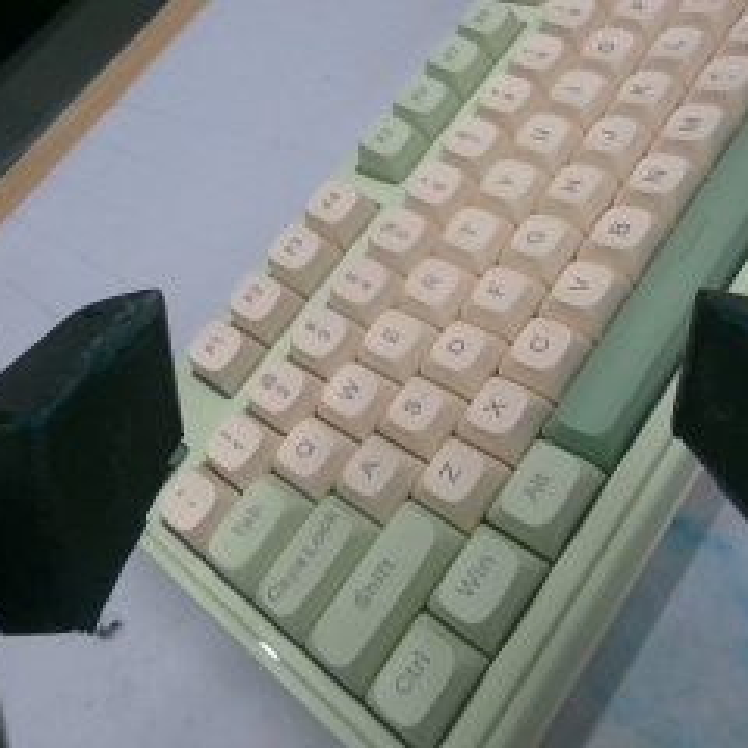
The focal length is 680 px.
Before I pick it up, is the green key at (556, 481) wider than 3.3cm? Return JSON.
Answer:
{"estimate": false}
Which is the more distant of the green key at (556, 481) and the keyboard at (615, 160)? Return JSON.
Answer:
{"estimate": "keyboard"}
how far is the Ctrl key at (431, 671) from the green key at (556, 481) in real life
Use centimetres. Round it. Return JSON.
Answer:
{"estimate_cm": 5}
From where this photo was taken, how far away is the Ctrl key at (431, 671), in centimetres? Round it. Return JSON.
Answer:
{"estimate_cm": 14}
